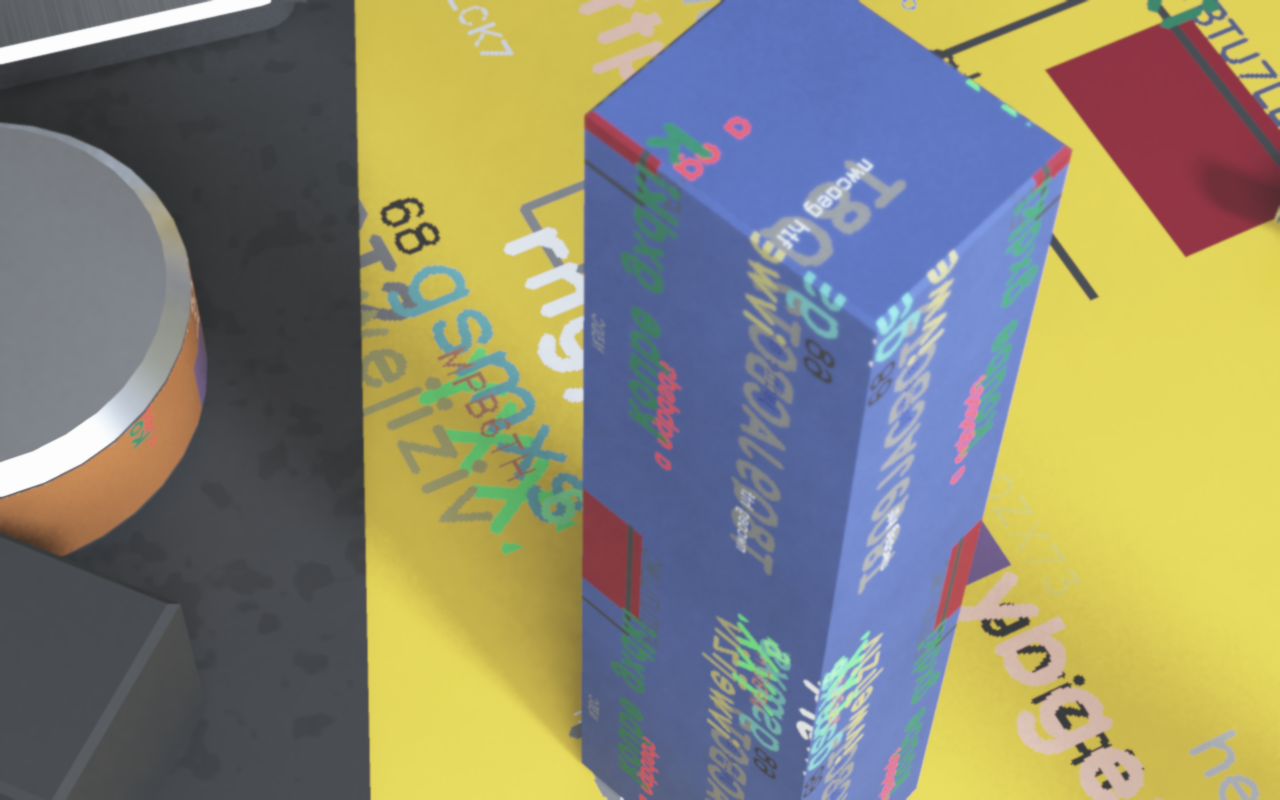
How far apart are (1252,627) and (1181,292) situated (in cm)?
7.6

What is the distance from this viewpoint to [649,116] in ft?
1.129

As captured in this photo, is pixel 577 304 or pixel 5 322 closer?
pixel 5 322

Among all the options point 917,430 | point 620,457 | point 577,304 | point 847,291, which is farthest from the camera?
point 577,304

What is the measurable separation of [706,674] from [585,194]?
0.339 feet

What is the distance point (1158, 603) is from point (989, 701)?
1.53 inches

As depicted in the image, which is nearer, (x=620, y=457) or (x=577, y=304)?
(x=620, y=457)

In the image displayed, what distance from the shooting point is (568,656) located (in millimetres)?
515

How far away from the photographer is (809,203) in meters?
0.338

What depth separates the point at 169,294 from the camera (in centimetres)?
51.2

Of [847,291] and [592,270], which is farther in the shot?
[592,270]

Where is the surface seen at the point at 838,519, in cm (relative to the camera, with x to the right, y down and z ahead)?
(2.6, 1.6, 36.7)

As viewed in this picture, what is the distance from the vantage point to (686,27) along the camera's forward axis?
59.6 centimetres

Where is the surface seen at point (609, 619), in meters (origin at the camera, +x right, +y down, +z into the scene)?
(-0.005, 0.035, 0.448)

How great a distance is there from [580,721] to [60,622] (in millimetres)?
97

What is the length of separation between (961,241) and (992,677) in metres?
0.194

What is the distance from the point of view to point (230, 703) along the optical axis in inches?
19.93

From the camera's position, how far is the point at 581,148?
57.8cm

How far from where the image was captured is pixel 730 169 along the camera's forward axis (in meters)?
0.340

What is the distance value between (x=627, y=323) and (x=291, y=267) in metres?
0.197

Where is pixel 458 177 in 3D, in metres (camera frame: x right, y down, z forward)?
(-0.037, -0.046, 0.574)

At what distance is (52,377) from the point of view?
50.2 cm

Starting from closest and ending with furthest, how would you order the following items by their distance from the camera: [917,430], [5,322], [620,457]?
[917,430]
[620,457]
[5,322]
